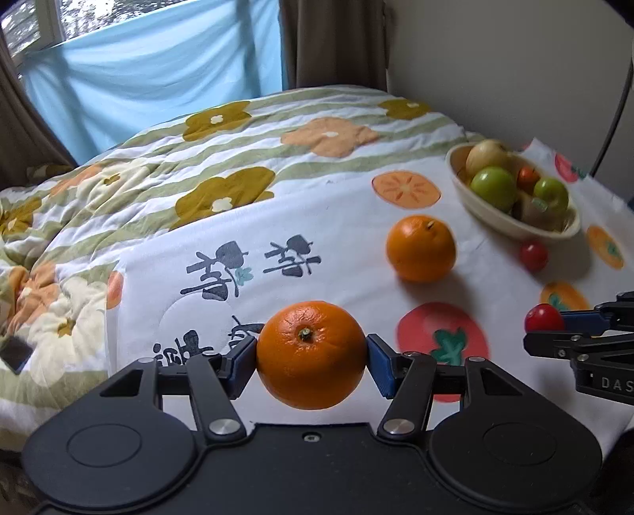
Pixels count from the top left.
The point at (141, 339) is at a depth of 220 mm.
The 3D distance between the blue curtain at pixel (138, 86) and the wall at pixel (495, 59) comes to 1535 mm.
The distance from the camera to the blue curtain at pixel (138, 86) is 1023 mm.
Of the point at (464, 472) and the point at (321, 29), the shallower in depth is the point at (464, 472).
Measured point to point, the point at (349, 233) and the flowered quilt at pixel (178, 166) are 738 mm apart.
